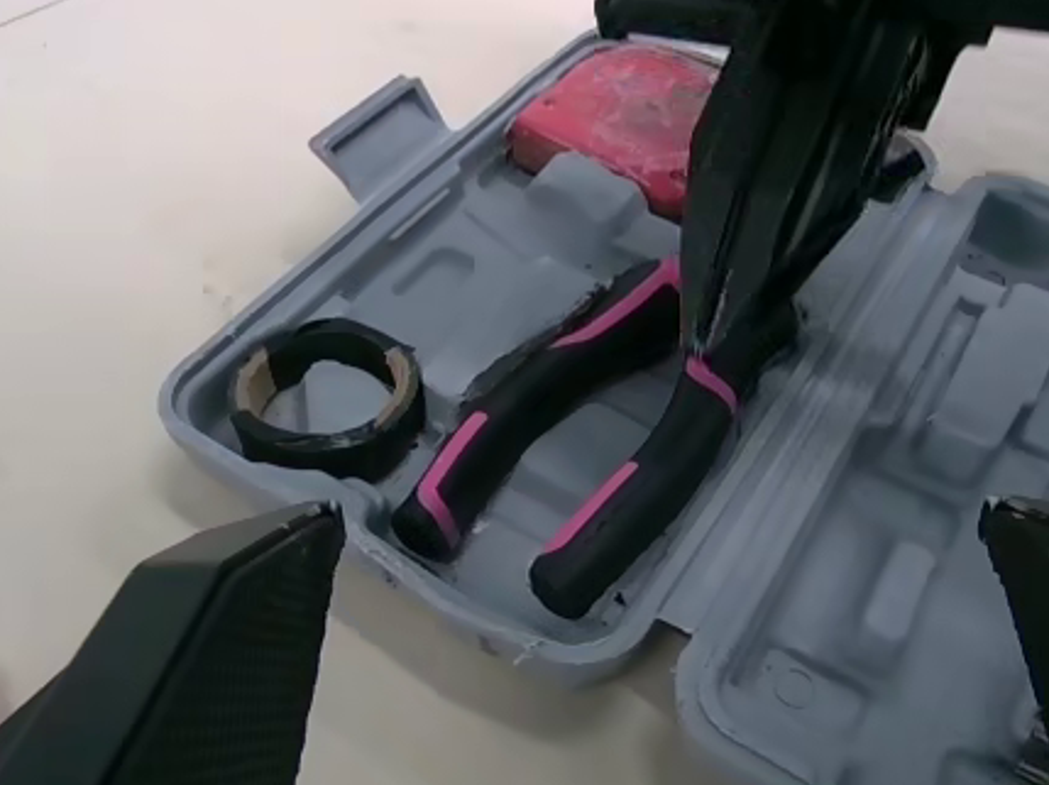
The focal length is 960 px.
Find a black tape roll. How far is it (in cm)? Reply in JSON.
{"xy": [314, 434], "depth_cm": 20.5}
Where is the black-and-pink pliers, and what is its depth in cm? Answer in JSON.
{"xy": [632, 509], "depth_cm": 18.7}
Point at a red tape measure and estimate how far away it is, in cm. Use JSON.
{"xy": [619, 108], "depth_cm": 28.7}
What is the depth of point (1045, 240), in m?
0.27
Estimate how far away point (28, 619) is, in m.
0.19
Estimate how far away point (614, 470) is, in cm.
20.9
